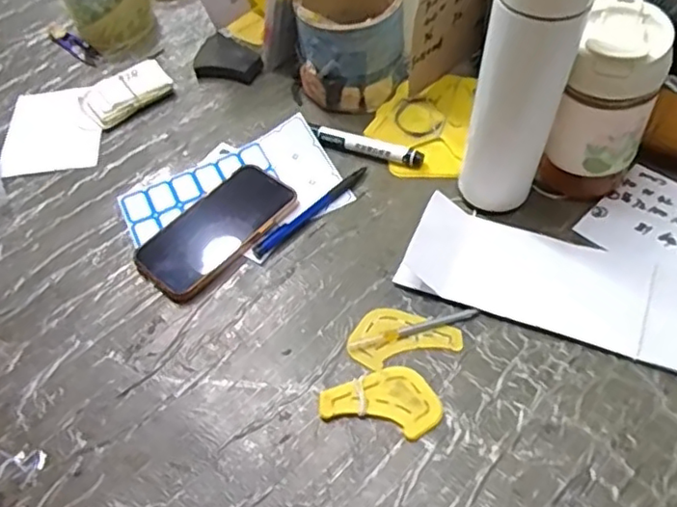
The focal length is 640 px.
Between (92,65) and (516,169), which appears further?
(92,65)

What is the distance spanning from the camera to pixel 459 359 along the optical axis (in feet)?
1.60

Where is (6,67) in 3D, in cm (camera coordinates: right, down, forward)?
(-41.0, -22.9, 78.4)

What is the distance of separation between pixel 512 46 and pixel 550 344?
0.22 metres

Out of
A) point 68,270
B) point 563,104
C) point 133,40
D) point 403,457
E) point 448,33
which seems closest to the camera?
point 403,457

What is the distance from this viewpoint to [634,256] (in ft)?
1.74

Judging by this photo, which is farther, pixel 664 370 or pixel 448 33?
pixel 448 33

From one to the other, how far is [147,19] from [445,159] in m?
0.44

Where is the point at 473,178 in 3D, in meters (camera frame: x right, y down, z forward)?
(0.119, -0.066, 0.560)

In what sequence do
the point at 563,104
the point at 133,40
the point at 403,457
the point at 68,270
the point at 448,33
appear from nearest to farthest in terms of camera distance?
the point at 403,457
the point at 563,104
the point at 68,270
the point at 448,33
the point at 133,40

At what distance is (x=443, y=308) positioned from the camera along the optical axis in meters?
0.52

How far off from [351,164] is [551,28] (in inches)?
9.64

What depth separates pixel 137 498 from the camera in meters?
0.44

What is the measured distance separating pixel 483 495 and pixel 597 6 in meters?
0.37

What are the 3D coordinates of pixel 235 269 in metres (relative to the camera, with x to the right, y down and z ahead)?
(-0.089, 0.014, 0.553)

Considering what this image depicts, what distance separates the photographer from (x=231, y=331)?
0.52 m

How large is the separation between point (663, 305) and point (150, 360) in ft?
1.33

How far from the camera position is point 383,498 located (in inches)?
16.90

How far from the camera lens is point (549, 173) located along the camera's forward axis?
588 mm

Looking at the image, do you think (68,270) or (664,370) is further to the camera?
(68,270)

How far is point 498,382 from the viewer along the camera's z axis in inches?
18.68

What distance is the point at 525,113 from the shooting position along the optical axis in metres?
0.49

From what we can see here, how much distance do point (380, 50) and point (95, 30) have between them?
37.2cm
